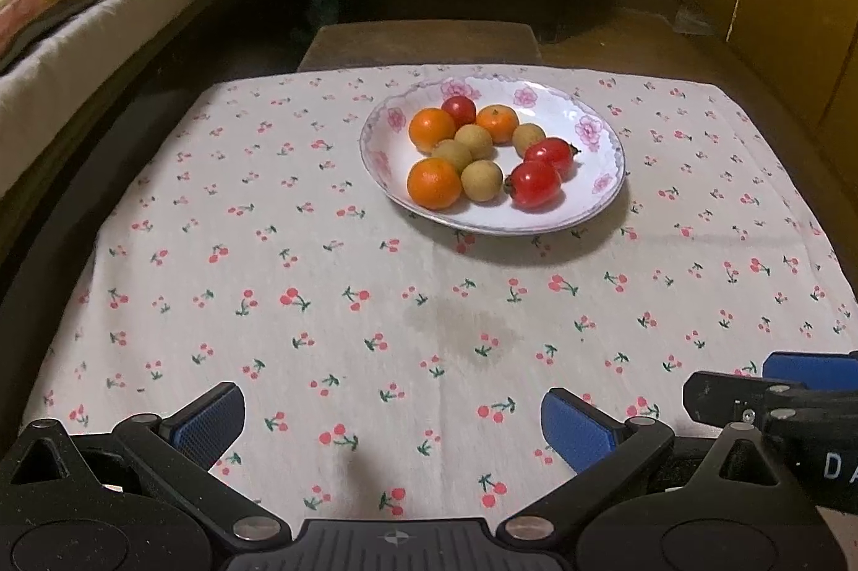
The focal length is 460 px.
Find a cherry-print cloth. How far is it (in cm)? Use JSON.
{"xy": [391, 348], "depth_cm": 25.1}
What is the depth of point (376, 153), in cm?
31.4
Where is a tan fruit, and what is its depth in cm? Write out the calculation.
Location: (481, 178)
Edge pixels: (477, 161), (487, 201)
Size in the image = √((487 - 477)² + (201 - 161)²) = 41 px
Physical size ≈ 2.7 cm
Distance = focal length × physical size / size in the image = 460 × 2.7 / 41 = 30.3 cm
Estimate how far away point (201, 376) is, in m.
0.244
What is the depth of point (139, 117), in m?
0.355
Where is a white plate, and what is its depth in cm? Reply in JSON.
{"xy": [388, 153], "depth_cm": 32.5}
